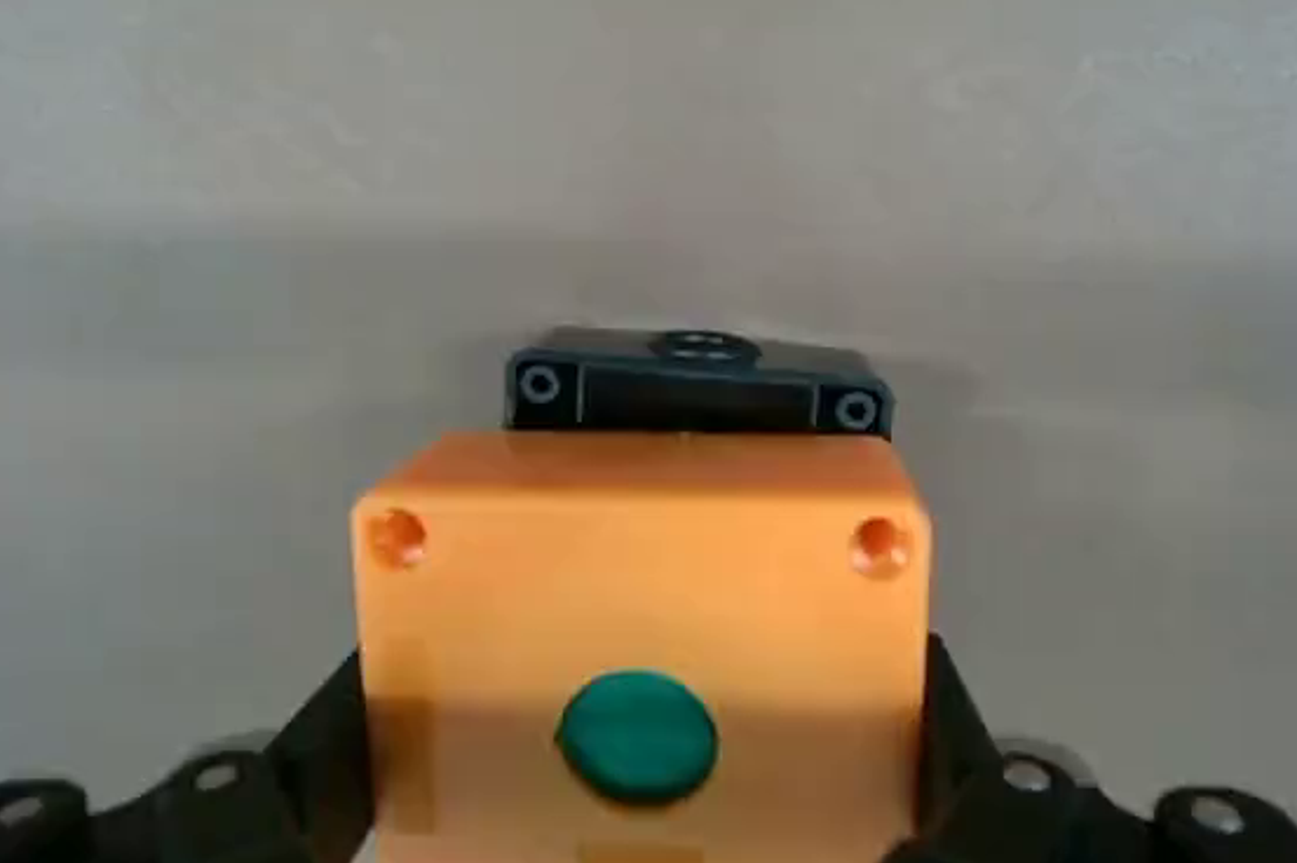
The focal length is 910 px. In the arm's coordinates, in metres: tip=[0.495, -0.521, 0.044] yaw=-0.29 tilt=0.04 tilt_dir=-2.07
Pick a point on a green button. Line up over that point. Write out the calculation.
Green button: at (639, 732)
Going straight down, the gripper lands at: (659, 655)
Gap right in the image ≈ 0.000 m
Gap up in the image ≈ 0.005 m (measured parallel to the ground, though from here the point appears below the landing spot)
Image right, in the arm's axes = (cos(yaw), sin(yaw)) = (cos(-0.29), sin(-0.29)) = (0.958, -0.286)
Image up, in the arm's axes = (-sin(yaw), cos(yaw)) = (0.286, 0.958)
Move = gap right × image right + gap up × image up = 0.000 × (0.958, -0.286) + 0.005 × (0.286, 0.958) = (0.001, 0.005) m
New position = tip + move = (0.495, -0.521) + (0.001, 0.005) = (0.496, -0.516) m
Length of the move = √(0.001² + 0.005²) = 0.005 m
Lined up before the move (within 0.02 m)? 0.005 < 0.02, so yes
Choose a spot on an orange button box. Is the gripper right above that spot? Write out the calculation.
Orange button box: at (639, 674)
Going straight down, the gripper lands at: (659, 655)
Gap right in the image ≈ 0.000 m
Gap up in the image ≈ 0.014 m (measured parallel to the ground, though from here the point appears below the landing spot)
Image right, in the arm's axes = (cos(yaw), sin(yaw)) = (cos(-0.29), sin(-0.29)) = (0.958, -0.286)
Image up, in the arm's axes = (-sin(yaw), cos(yaw)) = (0.286, 0.958)
Move = gap right × image right + gap up × image up = 0.000 × (0.958, -0.286) + 0.014 × (0.286, 0.958) = (0.004, 0.013) m
New position = tip + move = (0.495, -0.521) + (0.004, 0.013) = (0.499, -0.508) m
Length of the move = √(0.004² + 0.013²) = 0.014 m
Lined up (within 0.02 m)? 0.014 < 0.02, so yes
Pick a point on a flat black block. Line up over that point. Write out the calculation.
Flat black block: at (697, 385)
Going straight down, the gripper lands at: (659, 655)
Gap right in the image ≈ 0.006 m
Gap up in the image ≈ 0.045 m
Image right, in the arm's axes = (cos(yaw), sin(yaw)) = (cos(-0.29), sin(-0.29)) = (0.958, -0.286)
Image up, in the arm's axes = (-sin(yaw), cos(yaw)) = (0.286, 0.958)
Move = gap right × image right + gap up × image up = 0.006 × (0.958, -0.286) + 0.045 × (0.286, 0.958) = (0.019, 0.041) m
New position = tip + move = (0.495, -0.521) + (0.019, 0.041) = (0.514, -0.480) m
Length of the move = √(0.019² + 0.041²) = 0.045 m
Lined up before the move (within 0.02 m)? 0.045 ≥ 0.02, so no
